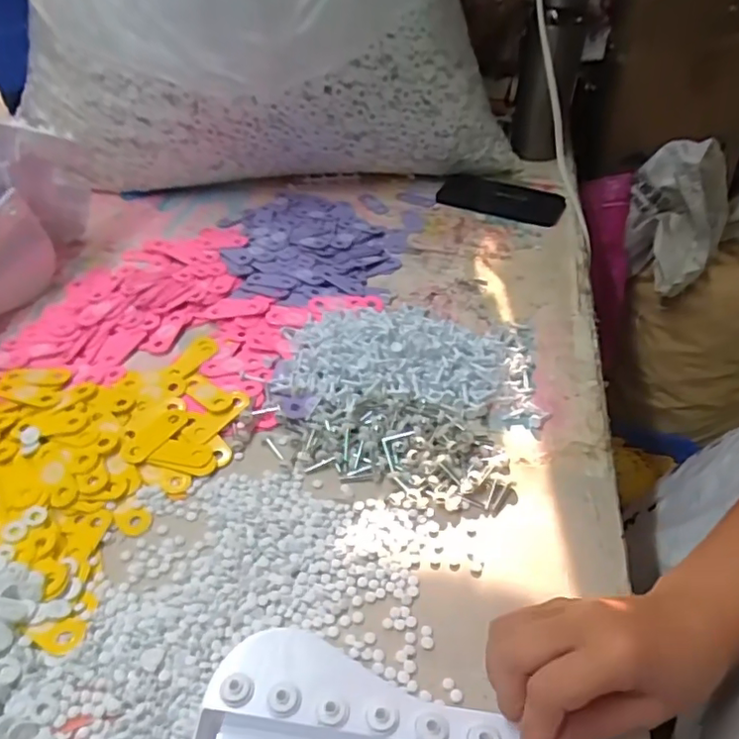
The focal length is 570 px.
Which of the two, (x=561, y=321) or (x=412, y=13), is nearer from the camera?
(x=561, y=321)

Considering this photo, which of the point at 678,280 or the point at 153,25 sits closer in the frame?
the point at 153,25

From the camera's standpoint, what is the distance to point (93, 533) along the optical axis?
16.12 inches

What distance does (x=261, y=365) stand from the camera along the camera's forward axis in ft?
1.77

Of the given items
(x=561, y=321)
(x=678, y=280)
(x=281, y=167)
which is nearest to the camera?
(x=561, y=321)

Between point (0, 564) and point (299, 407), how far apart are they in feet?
0.81

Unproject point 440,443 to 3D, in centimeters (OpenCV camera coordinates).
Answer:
(5.8, 6.2, 46.3)

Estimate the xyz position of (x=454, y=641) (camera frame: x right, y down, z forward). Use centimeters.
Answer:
(5.5, 17.6, 35.0)

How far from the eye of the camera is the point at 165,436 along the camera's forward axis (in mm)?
473

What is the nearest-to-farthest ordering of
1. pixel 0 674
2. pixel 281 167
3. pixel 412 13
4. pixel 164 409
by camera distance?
1. pixel 0 674
2. pixel 164 409
3. pixel 412 13
4. pixel 281 167

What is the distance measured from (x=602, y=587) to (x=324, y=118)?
0.61m

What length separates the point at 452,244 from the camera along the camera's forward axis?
0.73 metres

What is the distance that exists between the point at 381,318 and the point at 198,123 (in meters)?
0.37

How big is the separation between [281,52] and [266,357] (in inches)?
13.38

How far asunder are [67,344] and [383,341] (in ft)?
1.03

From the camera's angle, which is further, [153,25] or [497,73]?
[497,73]

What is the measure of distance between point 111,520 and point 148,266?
14.00 inches

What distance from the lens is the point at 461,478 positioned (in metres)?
0.44

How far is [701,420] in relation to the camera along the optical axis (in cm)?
121.6

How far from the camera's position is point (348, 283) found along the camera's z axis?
0.64 metres

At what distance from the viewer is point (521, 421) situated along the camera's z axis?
495mm

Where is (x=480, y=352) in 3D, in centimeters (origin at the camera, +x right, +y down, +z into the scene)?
(10.3, -1.4, 52.9)

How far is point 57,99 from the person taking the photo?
75.2 centimetres
